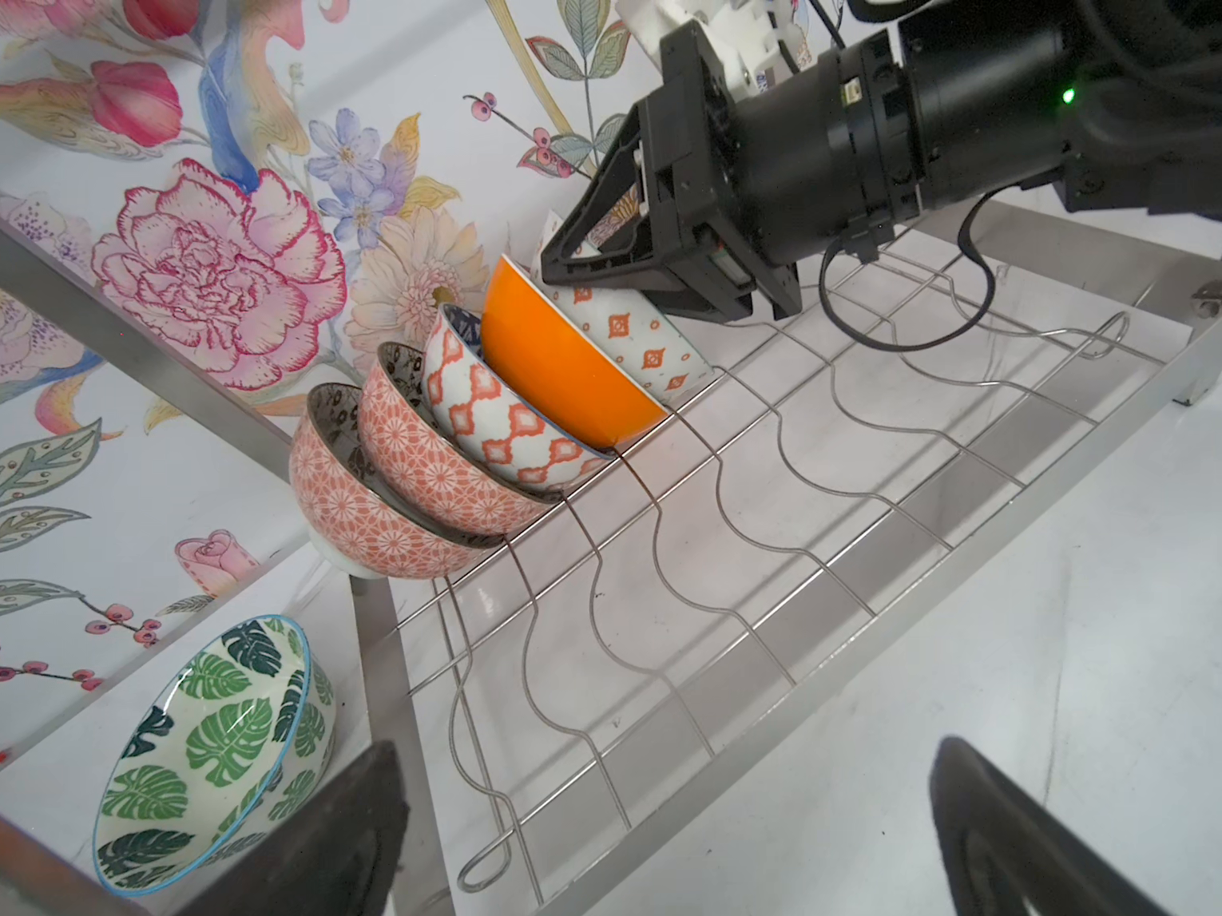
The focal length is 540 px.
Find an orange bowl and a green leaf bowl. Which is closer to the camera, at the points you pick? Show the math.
Orange bowl: pixel (551, 364), depth ≈ 23.9 cm
Green leaf bowl: pixel (226, 756), depth ≈ 31.4 cm
Comparison: 23.9 < 31.4
Closer to the camera: orange bowl
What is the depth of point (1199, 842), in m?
0.167
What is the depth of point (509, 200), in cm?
42.8
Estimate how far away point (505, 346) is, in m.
0.243
